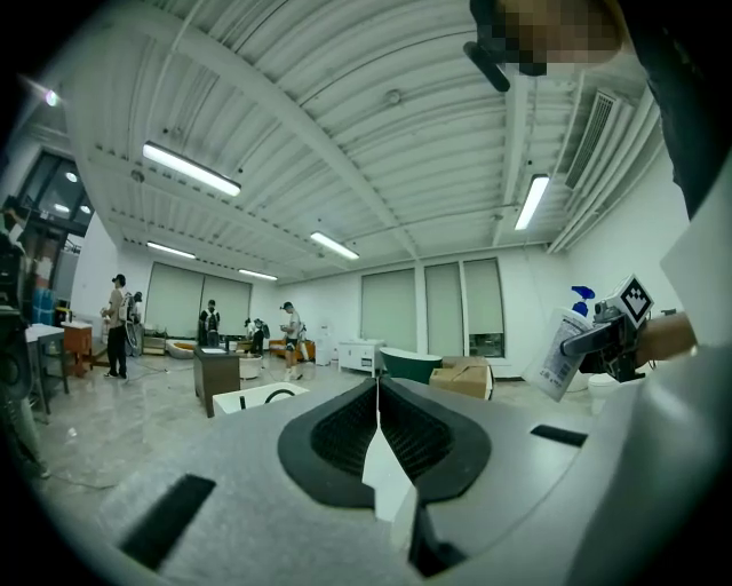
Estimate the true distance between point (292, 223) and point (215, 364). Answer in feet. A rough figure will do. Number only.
8

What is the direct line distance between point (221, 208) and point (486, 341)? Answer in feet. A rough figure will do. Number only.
17

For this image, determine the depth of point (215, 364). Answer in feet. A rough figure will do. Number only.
5

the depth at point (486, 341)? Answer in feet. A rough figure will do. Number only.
10

